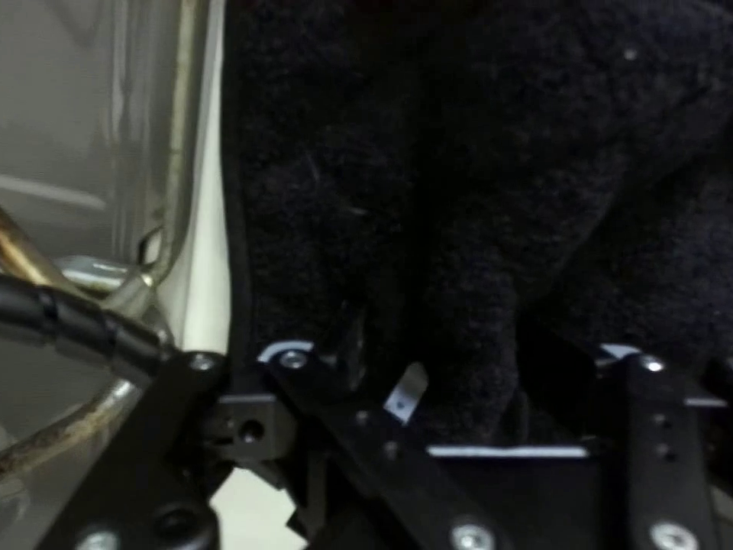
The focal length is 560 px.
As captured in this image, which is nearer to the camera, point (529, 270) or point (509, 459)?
point (509, 459)

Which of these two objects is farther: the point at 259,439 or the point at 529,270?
the point at 529,270

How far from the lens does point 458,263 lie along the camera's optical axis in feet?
0.47

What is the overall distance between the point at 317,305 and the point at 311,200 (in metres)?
0.03

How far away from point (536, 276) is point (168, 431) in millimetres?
96

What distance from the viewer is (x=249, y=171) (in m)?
0.14

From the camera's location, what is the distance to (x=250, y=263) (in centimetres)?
14.6

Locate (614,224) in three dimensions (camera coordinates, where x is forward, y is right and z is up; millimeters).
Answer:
(148, 64, 13)

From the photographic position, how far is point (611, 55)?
4.86 inches

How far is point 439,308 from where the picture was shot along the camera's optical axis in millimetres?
147

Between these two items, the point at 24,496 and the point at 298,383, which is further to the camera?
the point at 24,496

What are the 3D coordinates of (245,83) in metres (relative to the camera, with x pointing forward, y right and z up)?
(0.128, -0.028, 0.044)

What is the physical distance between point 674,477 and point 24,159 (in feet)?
0.57

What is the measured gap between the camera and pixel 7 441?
214mm

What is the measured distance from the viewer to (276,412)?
0.11 metres

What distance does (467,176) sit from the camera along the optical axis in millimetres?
136
